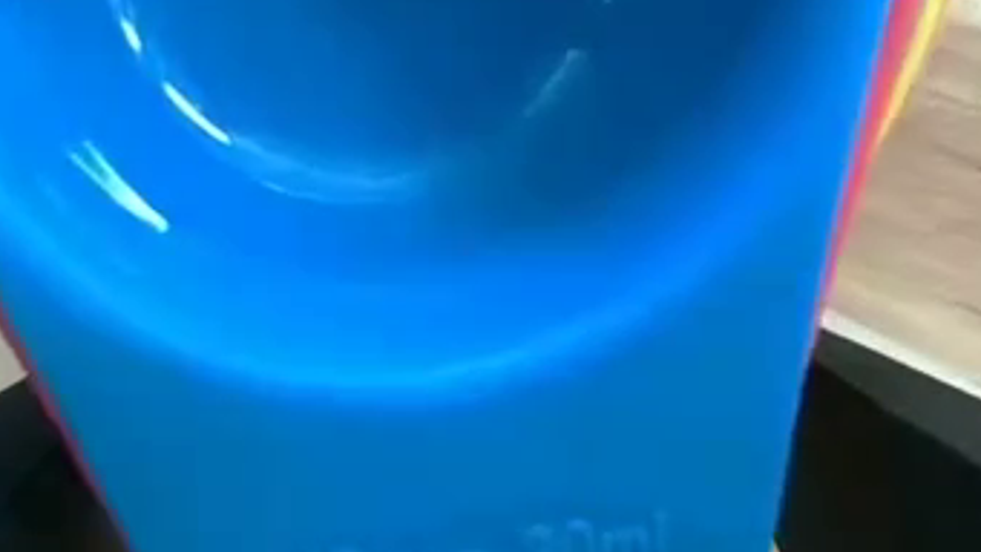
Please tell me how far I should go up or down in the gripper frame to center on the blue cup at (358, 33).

0.035 metres up

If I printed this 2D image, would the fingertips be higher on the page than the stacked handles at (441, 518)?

yes

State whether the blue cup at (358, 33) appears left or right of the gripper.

left

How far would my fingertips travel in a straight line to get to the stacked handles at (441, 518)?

about 0.048 metres

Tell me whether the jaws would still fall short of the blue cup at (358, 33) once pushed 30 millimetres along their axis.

no

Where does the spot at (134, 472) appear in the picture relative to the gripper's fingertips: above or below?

below

